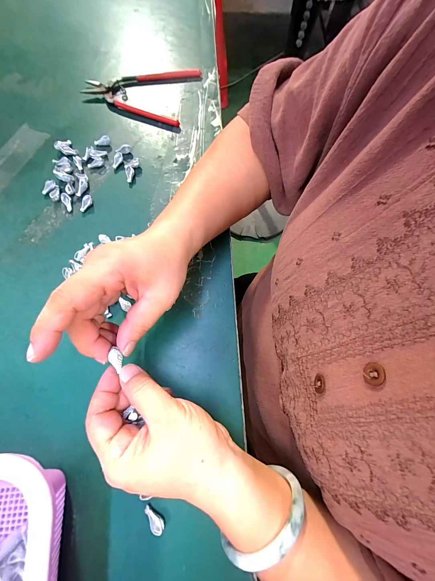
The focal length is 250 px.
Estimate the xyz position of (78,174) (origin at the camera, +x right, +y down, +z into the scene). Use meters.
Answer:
(-0.177, -0.147, 0.318)

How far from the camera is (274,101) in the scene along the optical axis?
250mm

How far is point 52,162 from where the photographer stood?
1.045ft

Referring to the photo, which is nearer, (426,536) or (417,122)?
(426,536)

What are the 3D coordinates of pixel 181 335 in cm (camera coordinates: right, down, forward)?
(-3.7, 4.7, 26.5)

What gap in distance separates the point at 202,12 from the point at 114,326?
541mm

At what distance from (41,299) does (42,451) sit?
14.8 centimetres

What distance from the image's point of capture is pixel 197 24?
417 millimetres

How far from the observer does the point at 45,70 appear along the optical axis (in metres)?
0.377

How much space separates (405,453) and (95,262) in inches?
8.03

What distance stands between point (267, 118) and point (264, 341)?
9.09 inches

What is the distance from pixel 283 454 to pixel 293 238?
222mm

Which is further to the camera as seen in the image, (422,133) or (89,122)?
(89,122)

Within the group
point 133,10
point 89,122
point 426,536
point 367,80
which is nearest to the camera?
point 426,536

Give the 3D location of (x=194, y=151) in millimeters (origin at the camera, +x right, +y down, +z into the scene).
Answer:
(-32, -188, 340)

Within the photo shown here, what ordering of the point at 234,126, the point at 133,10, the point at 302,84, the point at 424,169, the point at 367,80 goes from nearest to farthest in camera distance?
the point at 424,169 → the point at 367,80 → the point at 302,84 → the point at 234,126 → the point at 133,10

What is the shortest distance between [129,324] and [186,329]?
0.277ft

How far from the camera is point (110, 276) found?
0.164 m

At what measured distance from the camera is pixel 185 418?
165 millimetres

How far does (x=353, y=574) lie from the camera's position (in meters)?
0.166

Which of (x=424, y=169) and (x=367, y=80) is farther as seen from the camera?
(x=367, y=80)

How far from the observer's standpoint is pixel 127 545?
20.8 centimetres

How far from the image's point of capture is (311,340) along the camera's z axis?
18.7cm
